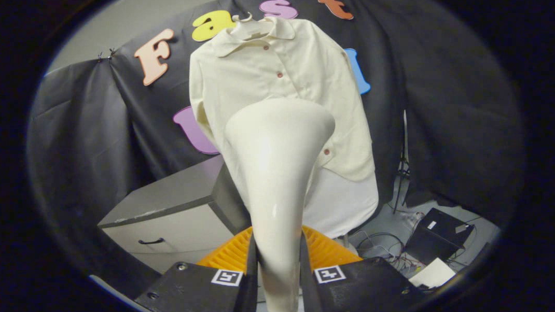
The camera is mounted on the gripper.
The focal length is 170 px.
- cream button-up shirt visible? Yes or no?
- yes
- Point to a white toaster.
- not visible
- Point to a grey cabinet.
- (171, 212)
